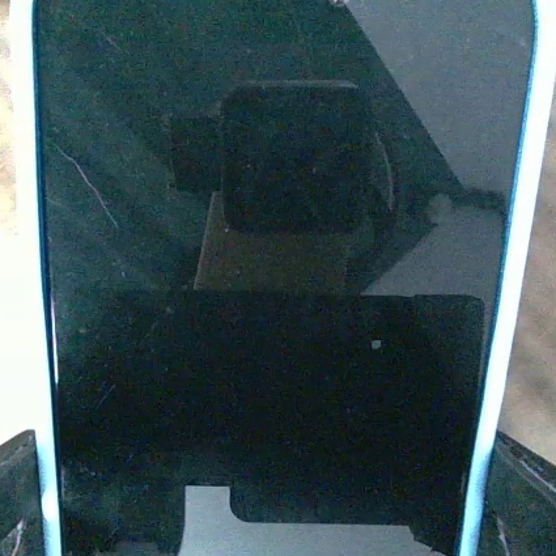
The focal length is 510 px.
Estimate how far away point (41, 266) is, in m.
0.075
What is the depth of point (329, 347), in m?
0.078
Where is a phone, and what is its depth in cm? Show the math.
Pixel: (279, 158)
Edges: (37, 276), (521, 276)
Span in pixels = 521 - 37 = 484 px
True span ≈ 7.2 cm
Depth = focal length × true span / span in pixels = 510 × 7.2 / 484 = 7.6 cm
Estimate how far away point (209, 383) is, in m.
0.079
